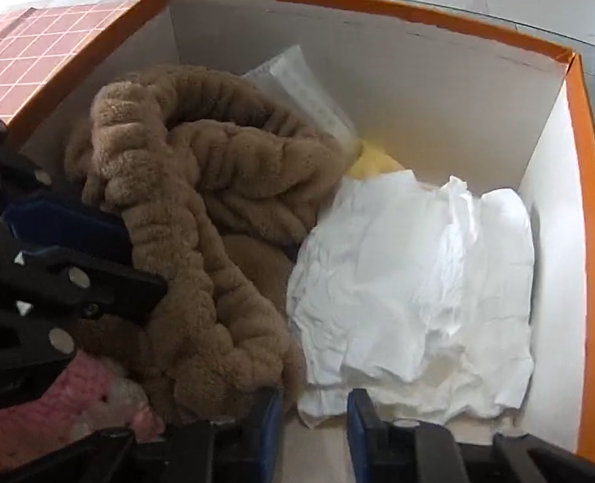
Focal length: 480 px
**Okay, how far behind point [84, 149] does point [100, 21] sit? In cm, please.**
25.9

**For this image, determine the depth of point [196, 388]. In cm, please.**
15.4

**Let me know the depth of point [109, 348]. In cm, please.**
16.2

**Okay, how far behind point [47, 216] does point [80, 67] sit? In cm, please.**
5.2

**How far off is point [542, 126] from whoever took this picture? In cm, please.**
22.3

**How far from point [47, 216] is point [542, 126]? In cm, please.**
22.4

